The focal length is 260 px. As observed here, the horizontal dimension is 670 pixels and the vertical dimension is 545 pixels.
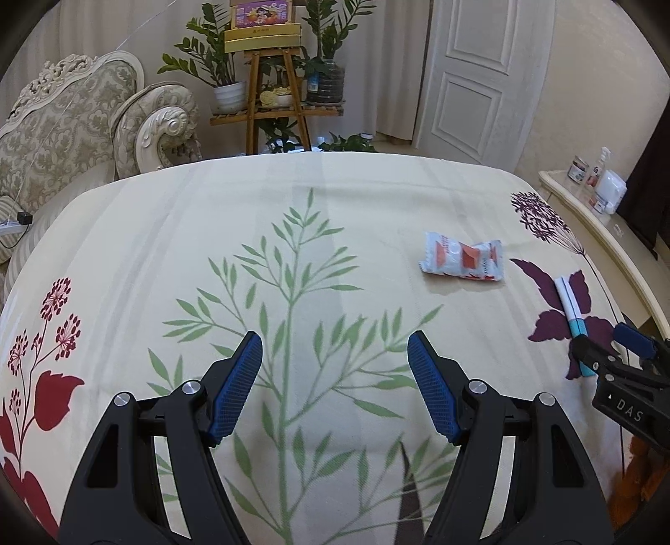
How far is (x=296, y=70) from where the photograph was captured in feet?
2.782

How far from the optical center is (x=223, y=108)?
85.2cm

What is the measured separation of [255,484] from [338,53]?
1.847m

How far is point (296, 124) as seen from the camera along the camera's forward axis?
1.005 m

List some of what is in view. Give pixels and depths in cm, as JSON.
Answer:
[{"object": "crumpled white-and-red wrapper", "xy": [462, 261], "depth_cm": 16.2}]

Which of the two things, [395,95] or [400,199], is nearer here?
[400,199]

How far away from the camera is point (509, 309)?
0.156 m

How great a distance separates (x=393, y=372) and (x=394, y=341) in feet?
0.062

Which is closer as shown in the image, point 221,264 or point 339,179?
point 221,264

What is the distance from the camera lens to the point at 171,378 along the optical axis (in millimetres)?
115

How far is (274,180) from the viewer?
0.816 feet

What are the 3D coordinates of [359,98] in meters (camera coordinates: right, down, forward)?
(0.167, -1.230, 1.549)

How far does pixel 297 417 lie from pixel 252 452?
2.9 centimetres

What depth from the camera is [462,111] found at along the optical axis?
4.410 ft

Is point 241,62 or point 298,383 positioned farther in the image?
point 241,62

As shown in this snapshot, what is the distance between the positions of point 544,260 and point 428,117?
1924 millimetres

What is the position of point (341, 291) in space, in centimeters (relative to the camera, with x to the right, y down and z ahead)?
(0.3, 1.3, 16.3)

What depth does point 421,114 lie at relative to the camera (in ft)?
5.514
